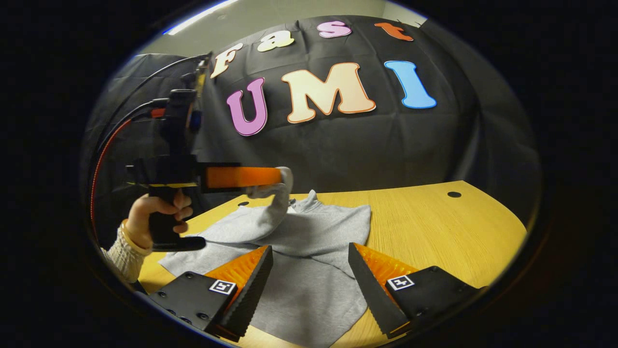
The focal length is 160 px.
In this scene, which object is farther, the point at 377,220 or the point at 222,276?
the point at 377,220

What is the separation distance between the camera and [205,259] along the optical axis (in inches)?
9.62

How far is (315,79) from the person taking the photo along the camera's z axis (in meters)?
0.531

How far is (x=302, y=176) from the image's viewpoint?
2.223 ft

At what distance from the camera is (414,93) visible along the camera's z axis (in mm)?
423

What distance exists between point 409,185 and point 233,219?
2.194 feet

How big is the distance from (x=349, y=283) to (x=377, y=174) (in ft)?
1.582

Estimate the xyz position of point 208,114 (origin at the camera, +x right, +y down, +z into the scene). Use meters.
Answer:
(-0.651, -0.461, 0.751)

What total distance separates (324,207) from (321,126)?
35.1cm

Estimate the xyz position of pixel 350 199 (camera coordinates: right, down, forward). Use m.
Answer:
(0.141, 0.084, 0.528)

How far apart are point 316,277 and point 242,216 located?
1.109 ft

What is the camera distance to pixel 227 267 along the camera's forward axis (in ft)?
0.293

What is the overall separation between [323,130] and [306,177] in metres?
0.238

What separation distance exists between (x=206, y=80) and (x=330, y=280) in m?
1.361

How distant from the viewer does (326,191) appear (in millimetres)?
662

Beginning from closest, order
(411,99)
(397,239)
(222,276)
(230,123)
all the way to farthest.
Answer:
(222,276) < (397,239) < (411,99) < (230,123)

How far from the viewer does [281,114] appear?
0.621 m

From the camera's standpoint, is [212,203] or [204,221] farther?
[212,203]

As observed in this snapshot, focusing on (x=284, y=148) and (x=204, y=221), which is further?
(x=284, y=148)

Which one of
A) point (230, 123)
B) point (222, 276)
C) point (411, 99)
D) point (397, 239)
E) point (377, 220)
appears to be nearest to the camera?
point (222, 276)

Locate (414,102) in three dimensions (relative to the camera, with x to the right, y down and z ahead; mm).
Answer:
(415, -341, 437)

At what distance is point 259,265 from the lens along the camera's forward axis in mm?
101

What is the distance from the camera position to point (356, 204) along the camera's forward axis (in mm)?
481
